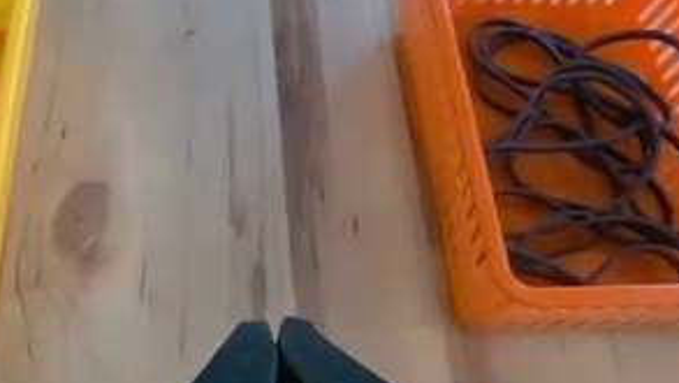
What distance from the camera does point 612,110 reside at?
0.273 m

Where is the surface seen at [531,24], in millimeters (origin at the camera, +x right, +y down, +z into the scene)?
(69, -61, 297)

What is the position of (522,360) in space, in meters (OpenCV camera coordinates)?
(0.053, 0.050, 0.233)

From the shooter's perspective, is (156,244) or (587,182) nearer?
(156,244)

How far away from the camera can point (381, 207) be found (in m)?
0.250

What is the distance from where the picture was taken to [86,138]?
0.796 ft

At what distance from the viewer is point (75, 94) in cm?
25.0

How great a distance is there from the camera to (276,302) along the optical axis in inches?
8.90

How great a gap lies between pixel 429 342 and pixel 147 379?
0.276 feet

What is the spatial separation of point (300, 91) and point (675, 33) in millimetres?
132

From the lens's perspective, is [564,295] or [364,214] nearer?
[564,295]

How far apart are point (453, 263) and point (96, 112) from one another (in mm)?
126

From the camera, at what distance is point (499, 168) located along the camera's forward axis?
0.861ft

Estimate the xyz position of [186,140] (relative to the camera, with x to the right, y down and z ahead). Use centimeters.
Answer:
(-5.2, -1.7, 24.9)

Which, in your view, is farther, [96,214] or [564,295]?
[96,214]

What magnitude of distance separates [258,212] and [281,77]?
0.056 meters

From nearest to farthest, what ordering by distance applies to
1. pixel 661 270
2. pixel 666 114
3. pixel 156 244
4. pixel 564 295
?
pixel 564 295, pixel 156 244, pixel 661 270, pixel 666 114

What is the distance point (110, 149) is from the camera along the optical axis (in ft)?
0.793

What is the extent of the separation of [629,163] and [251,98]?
0.412 ft

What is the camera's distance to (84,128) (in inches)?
9.60

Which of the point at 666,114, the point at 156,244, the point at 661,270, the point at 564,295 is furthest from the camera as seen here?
the point at 666,114

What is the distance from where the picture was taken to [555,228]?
0.250 metres

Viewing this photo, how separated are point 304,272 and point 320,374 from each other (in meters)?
0.150
